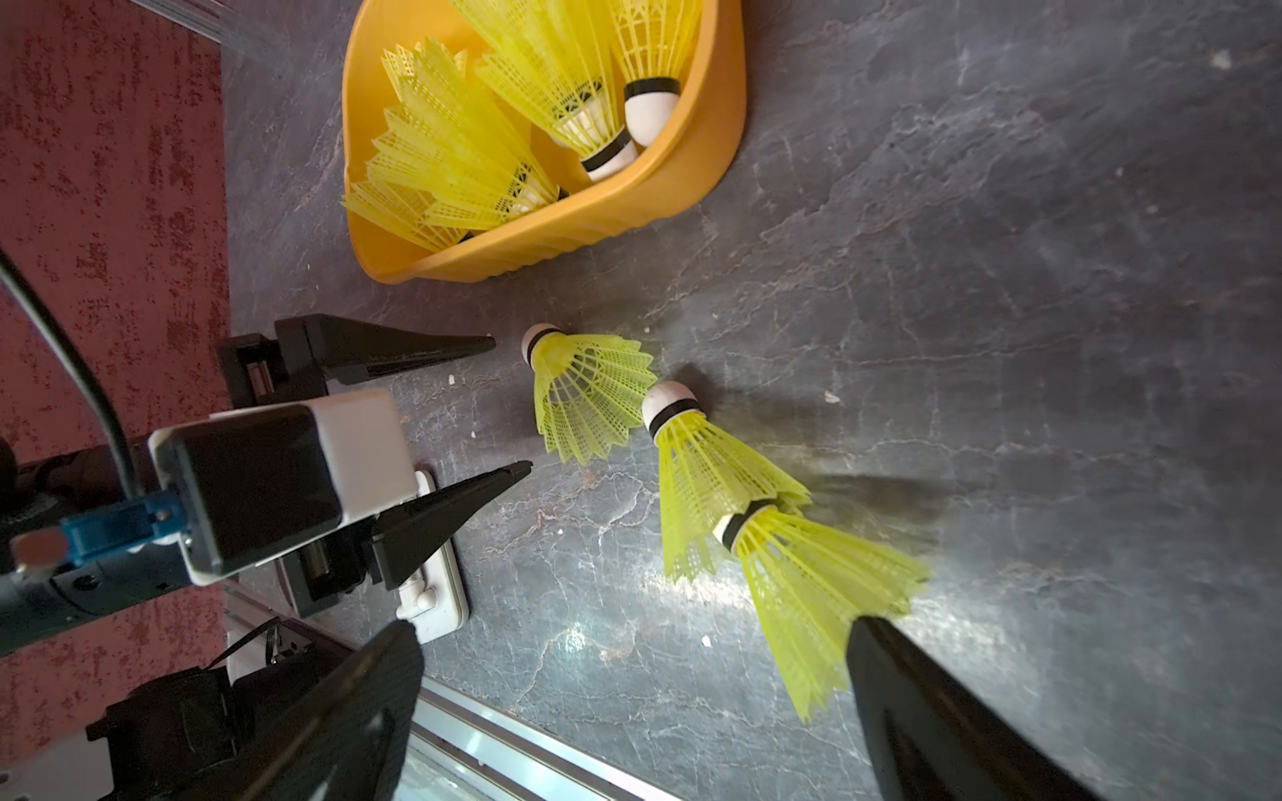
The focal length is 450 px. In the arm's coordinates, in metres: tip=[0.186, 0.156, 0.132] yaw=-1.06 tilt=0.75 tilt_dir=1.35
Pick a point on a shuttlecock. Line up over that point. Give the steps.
Shuttlecock: at (594, 376)
Where the gripper would land: (761, 547)
Error right in the image ≈ -0.101 m
Error up in the image ≈ 0.060 m
Image right, in the arm's axes = (cos(yaw), sin(yaw)) = (cos(-1.06), sin(-1.06)) = (0.489, -0.872)
Image up, in the arm's axes = (-sin(yaw), cos(yaw)) = (0.872, 0.489)
Move = error right × image right + error up × image up = -0.101 × (0.489, -0.872) + 0.060 × (0.872, 0.489) = (0.003, 0.117) m
Goal = tip + move = (0.186, 0.156) + (0.003, 0.117) = (0.189, 0.273) m
Length of the move = √(0.003² + 0.117²) = 0.117 m
Lined up to begin with (within 0.02 m)? 0.117 ≥ 0.02, so no
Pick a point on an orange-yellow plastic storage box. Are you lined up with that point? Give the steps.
Orange-yellow plastic storage box: at (665, 181)
Where the gripper would land: (761, 547)
Error right in the image ≈ -0.039 m
Error up in the image ≈ 0.129 m
Image right, in the arm's axes = (cos(yaw), sin(yaw)) = (cos(-1.06), sin(-1.06)) = (0.489, -0.872)
Image up, in the arm's axes = (-sin(yaw), cos(yaw)) = (0.872, 0.489)
Move = error right × image right + error up × image up = -0.039 × (0.489, -0.872) + 0.129 × (0.872, 0.489) = (0.093, 0.097) m
Goal = tip + move = (0.186, 0.156) + (0.093, 0.097) = (0.279, 0.253) m
Length of the move = √(0.093² + 0.097²) = 0.134 m
Lined up (within 0.02 m)? 0.134 ≥ 0.02, so no
